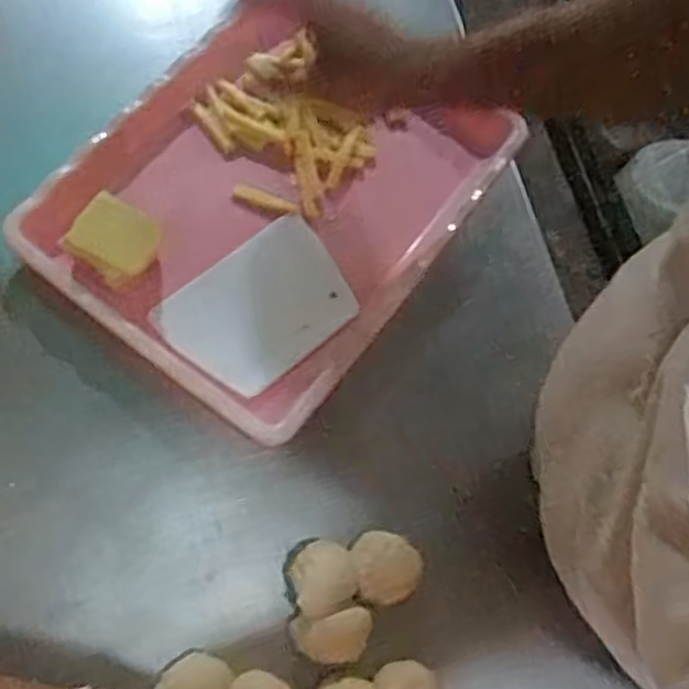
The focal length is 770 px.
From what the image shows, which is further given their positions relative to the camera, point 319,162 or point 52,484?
point 319,162

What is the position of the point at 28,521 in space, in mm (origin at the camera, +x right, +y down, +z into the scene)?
(-221, 123, 514)

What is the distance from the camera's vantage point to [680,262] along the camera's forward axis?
356mm

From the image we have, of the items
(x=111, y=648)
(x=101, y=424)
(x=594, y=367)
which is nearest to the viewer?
(x=594, y=367)

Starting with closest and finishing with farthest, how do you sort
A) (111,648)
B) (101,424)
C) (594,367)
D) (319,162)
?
(594,367)
(111,648)
(101,424)
(319,162)

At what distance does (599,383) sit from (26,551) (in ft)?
1.241

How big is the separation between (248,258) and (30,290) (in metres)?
0.173

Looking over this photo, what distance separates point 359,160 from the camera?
0.672 metres

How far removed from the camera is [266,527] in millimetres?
551

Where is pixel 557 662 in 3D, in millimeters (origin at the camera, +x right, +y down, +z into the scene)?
(140, 213, 543)

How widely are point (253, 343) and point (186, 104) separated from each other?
0.229m

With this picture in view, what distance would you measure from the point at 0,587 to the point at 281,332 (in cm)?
27.0

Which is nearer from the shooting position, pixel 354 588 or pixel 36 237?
pixel 354 588

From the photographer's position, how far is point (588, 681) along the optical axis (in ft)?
1.758

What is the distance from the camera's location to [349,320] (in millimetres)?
605

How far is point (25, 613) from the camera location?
487 mm

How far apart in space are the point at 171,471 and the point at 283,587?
11.3 centimetres

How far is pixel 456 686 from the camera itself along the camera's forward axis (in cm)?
52.6

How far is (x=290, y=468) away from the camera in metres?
0.569

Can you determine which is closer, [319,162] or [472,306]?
[472,306]

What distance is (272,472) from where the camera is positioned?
56.5 cm

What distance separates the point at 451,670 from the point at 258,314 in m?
0.287

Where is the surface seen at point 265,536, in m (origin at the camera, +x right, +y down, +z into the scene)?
(-0.058, 0.137, 0.548)
